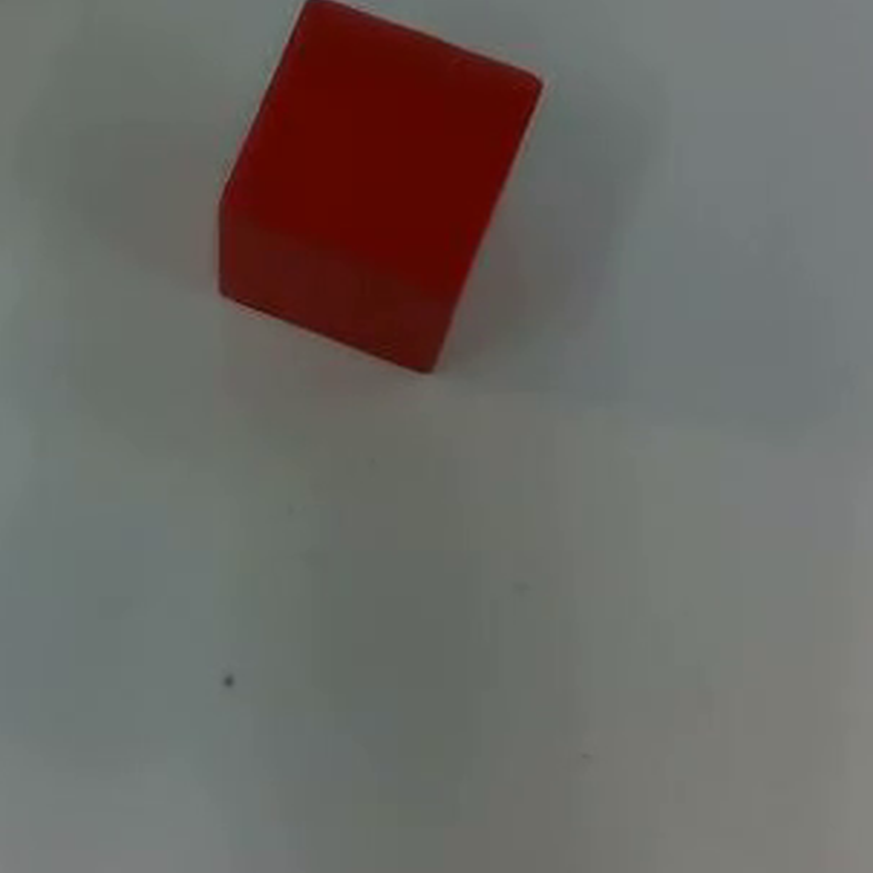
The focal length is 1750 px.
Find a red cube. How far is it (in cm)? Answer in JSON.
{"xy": [378, 177], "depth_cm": 32.8}
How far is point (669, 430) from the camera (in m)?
0.37
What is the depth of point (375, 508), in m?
0.36
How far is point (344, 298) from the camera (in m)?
0.35
